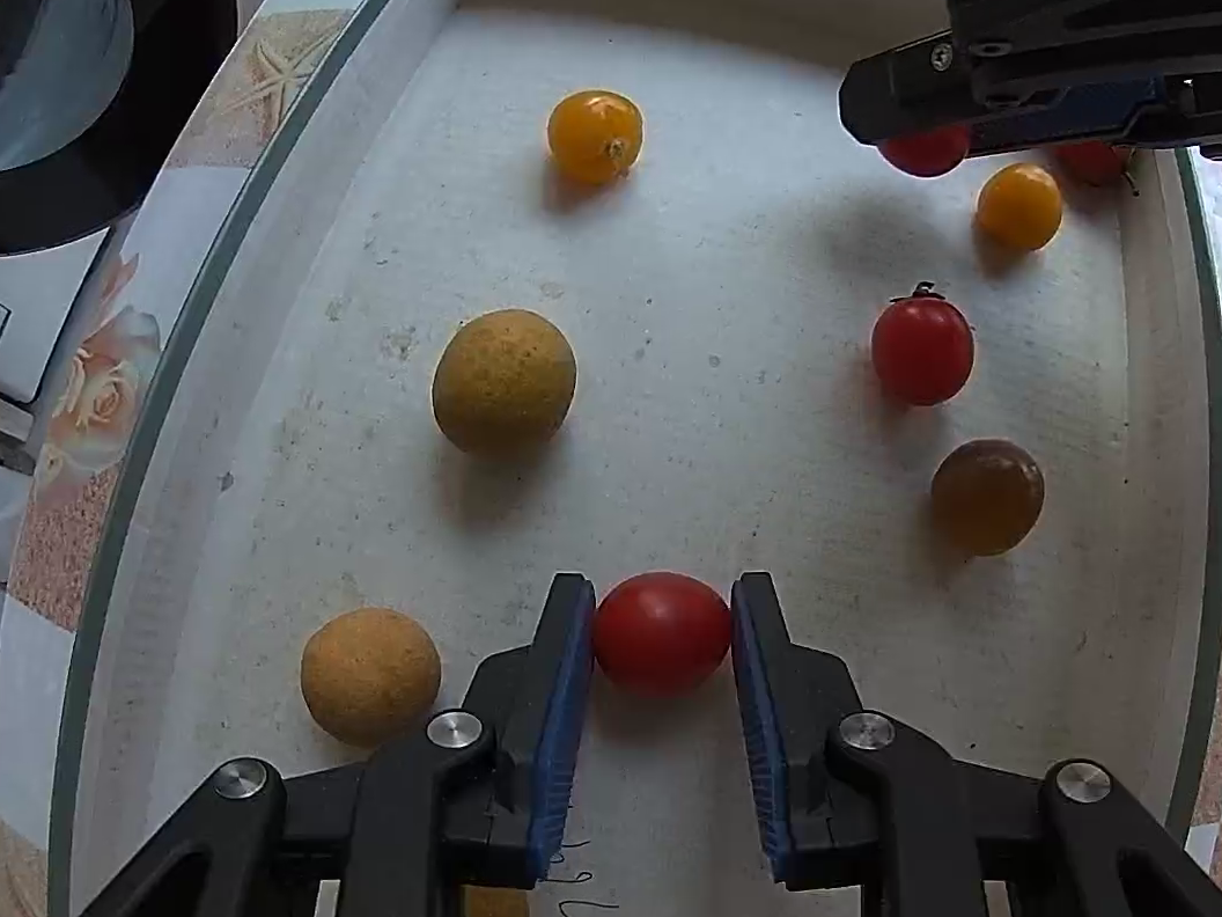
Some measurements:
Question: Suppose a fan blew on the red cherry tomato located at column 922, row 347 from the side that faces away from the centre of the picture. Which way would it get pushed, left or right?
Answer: left

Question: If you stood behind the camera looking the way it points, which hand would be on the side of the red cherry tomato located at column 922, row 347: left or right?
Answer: right

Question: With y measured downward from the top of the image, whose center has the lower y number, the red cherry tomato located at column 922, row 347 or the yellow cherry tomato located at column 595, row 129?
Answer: the yellow cherry tomato

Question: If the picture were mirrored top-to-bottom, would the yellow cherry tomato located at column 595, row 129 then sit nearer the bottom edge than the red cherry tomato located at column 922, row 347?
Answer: yes

